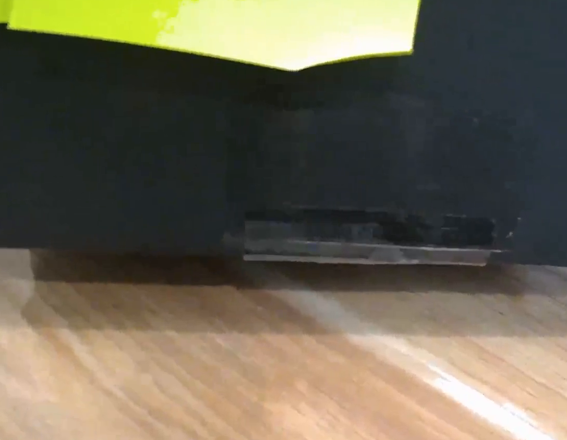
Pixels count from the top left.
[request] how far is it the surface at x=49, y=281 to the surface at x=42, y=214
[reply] 1.9 in
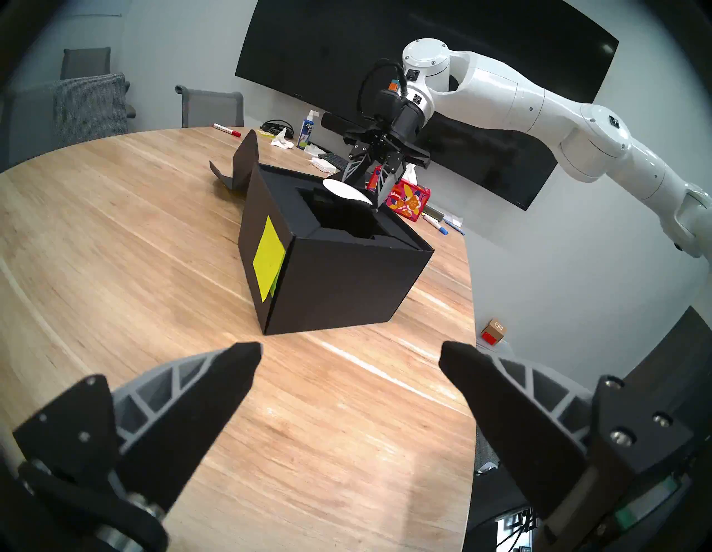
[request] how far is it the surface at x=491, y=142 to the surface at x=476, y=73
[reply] 35.2 in
